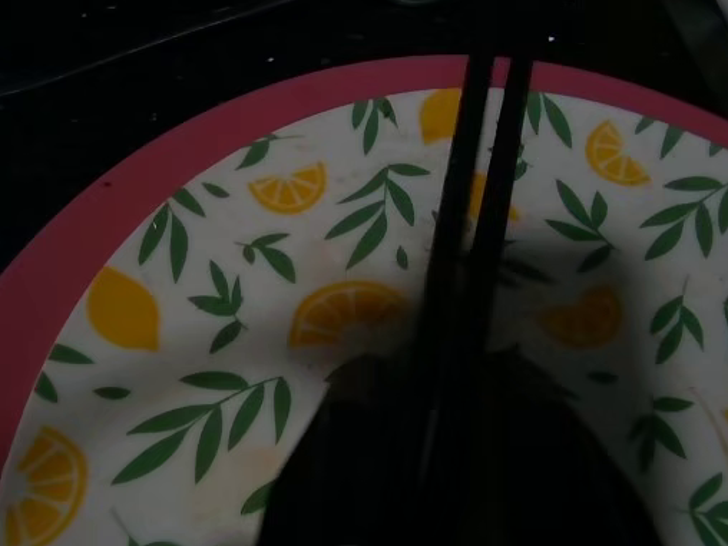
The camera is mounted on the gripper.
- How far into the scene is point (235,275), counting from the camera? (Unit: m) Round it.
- about 0.12 m
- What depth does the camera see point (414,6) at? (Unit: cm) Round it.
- about 20 cm
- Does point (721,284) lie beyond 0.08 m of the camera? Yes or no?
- yes
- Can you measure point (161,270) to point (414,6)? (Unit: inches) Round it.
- about 5 in
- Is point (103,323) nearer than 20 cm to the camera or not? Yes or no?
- yes
